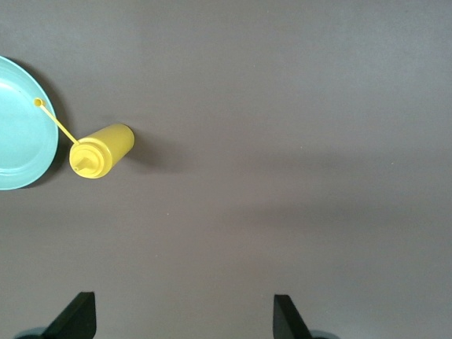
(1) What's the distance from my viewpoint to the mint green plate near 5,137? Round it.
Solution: 18 inches
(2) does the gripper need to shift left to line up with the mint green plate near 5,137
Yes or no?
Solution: Yes
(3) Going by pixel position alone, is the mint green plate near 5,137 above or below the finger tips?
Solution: Above
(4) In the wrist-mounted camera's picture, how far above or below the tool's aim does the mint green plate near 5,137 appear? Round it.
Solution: 4 inches up
